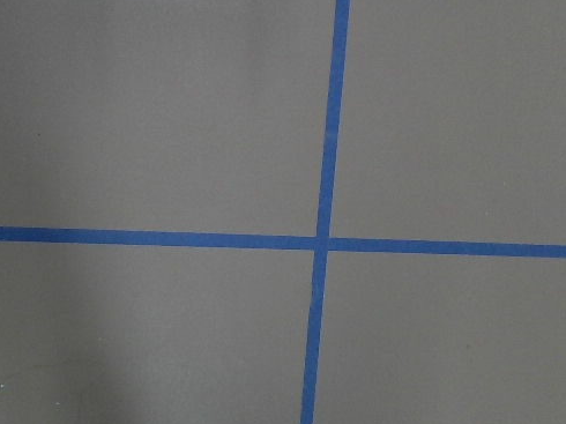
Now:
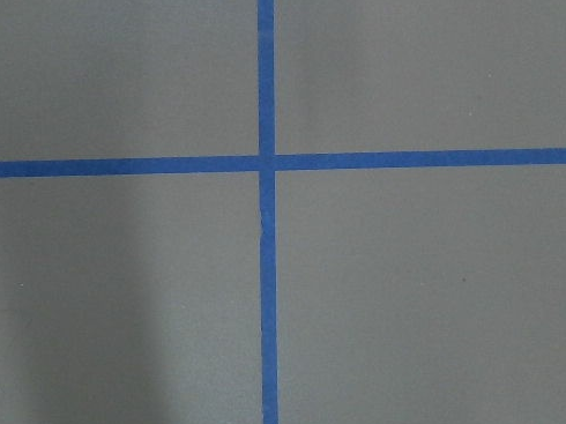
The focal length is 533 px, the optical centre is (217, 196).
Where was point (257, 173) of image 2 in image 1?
[312, 252]
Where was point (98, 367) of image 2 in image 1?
[162, 412]
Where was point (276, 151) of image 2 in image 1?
[330, 235]
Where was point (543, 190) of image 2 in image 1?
[534, 277]
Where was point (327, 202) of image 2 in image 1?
[367, 279]
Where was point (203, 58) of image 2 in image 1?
[277, 151]
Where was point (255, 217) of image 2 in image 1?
[308, 289]
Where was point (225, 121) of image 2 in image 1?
[290, 207]
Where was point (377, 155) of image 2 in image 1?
[410, 242]
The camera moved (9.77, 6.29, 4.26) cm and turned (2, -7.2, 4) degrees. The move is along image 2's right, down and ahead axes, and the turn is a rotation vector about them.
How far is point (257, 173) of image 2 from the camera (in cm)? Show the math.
Same point in image 1: (312, 252)
Lens distortion: small
Without the rotation = (312, 252) rotated by (-2, 7.2, -4) degrees = (388, 264)
Disparity in x = 388 - 257 = 131 px
Pixels from centre = 388 - 217 = 171 px
Depth = (focal length * move right - pixels from centre * move ahead) / disparity = (533 * 9.77 - 171 * 4.26) / 131 = (5207.41 - 728.46) / 131 = 4478.95 / 131 = 34.2 cm
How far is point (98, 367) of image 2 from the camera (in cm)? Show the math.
Same point in image 1: (162, 412)
Lens distortion: small
Without the rotation = (162, 412) rotated by (-2, 7.2, -4) degrees = (245, 434)
Disparity in x = 245 - 98 = 147 px
Pixels from centre = 245 - 217 = 28 px
Depth = (focal length * move right - pixels from centre * move ahead) / disparity = (533 * 9.77 - 28 * 4.26) / 147 = (5207.41 - 119.28) / 147 = 5088.13 / 147 = 34.6 cm
